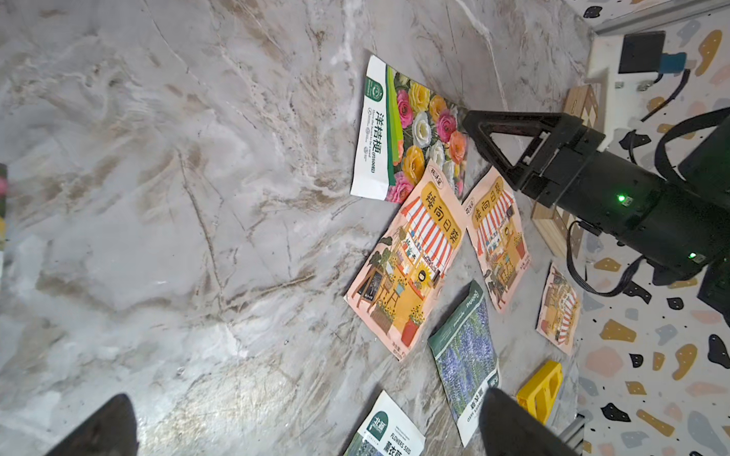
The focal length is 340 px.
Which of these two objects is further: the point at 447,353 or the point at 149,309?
the point at 447,353

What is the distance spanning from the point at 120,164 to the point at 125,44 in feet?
0.217

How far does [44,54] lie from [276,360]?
0.234 metres

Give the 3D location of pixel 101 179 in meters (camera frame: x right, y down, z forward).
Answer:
(-0.150, -0.026, 0.173)

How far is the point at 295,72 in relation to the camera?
0.259 metres

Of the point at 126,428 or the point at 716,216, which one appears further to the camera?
the point at 716,216

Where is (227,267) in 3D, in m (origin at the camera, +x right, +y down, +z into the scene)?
(-0.097, 0.026, 0.230)

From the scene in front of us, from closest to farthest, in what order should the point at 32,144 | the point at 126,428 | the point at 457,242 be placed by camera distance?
1. the point at 126,428
2. the point at 32,144
3. the point at 457,242

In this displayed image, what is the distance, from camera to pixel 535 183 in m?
0.321

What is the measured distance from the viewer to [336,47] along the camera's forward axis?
28.6cm

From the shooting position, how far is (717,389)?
26.67 inches

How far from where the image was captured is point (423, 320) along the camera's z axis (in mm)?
387

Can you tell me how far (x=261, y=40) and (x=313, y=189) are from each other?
112mm

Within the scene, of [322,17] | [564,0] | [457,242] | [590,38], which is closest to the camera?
[322,17]

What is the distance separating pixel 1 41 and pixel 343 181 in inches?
9.04

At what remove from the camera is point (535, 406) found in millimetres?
583

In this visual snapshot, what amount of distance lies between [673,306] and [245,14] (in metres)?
0.823

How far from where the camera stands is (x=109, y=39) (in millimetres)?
171

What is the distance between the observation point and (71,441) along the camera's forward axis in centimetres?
6.6

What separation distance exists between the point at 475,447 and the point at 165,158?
0.502 meters

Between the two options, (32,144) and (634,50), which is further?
(634,50)

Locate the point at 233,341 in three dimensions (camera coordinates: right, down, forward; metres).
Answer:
(-0.095, 0.076, 0.238)

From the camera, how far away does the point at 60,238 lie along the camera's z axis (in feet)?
0.531
